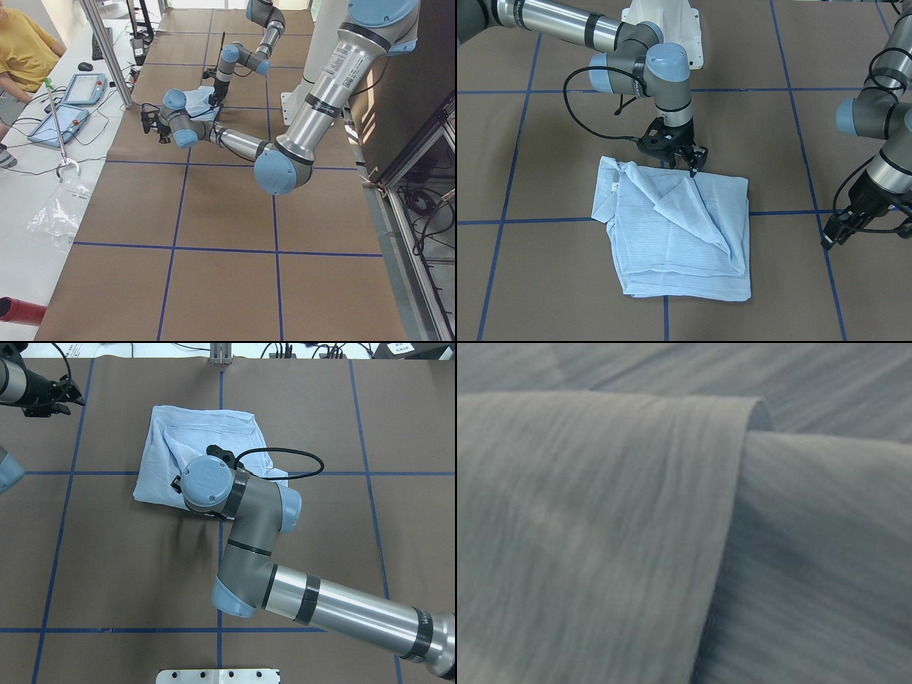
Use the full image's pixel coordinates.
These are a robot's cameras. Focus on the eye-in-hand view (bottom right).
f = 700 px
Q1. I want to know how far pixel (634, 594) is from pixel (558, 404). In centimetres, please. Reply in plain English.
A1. The real-world distance between pixel (634, 594) and pixel (558, 404) is approximately 5.6 cm.

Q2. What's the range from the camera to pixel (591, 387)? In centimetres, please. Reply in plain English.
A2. The z-distance from the camera to pixel (591, 387) is 21.0 cm.

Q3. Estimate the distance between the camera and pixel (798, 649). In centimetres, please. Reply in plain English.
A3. The camera's distance to pixel (798, 649) comes out to 18.8 cm.

